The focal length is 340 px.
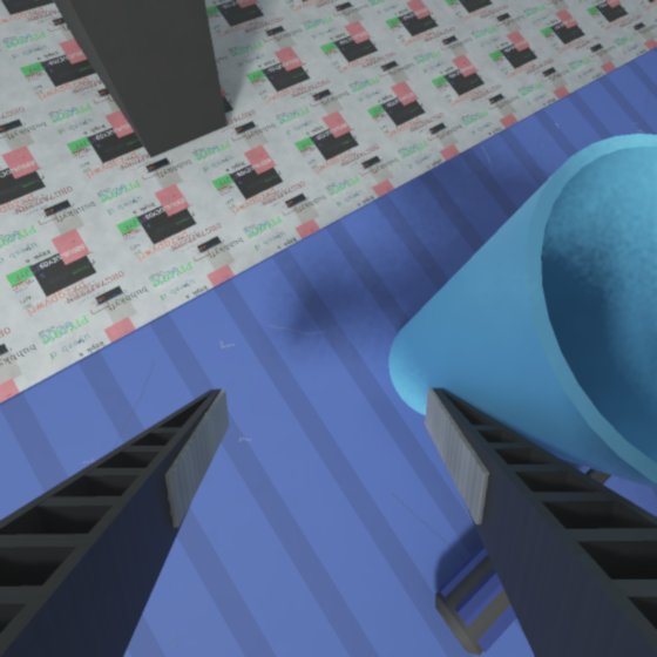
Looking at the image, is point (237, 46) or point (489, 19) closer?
point (237, 46)

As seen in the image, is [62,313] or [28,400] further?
[62,313]

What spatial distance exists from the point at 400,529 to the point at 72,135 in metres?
1.548

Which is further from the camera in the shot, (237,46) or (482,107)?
(482,107)

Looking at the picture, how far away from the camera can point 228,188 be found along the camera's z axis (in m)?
1.195

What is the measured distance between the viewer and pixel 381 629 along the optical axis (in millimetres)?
139

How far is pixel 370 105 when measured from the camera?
1.365 meters

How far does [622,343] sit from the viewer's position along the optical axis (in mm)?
107

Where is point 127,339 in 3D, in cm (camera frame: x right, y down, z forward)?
(-8.9, 0.5, 15.0)

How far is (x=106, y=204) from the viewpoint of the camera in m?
1.118

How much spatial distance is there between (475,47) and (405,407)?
198.6cm

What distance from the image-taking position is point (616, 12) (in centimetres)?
171.9

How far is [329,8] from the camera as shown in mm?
1446

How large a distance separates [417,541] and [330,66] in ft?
5.560

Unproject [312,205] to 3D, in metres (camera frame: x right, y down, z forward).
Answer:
(-0.058, -0.446, 1.227)

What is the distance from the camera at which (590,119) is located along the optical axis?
0.726 ft

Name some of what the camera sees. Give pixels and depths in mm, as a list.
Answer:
- cup (588,309): 115 mm

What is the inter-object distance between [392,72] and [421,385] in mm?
1716
